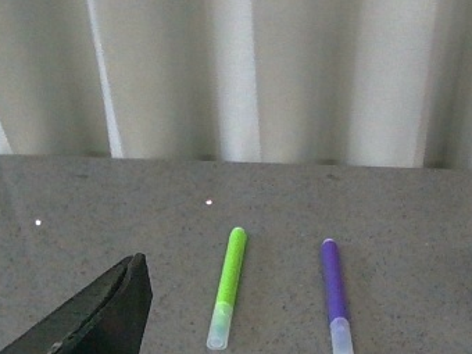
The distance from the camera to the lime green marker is 42.7 centimeters.
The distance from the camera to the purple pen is 42.2 centimeters.
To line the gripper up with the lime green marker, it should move 8.3 centimeters to the left and 25.2 centimeters down.
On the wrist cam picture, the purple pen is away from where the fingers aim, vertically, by 25.6 centimeters down.
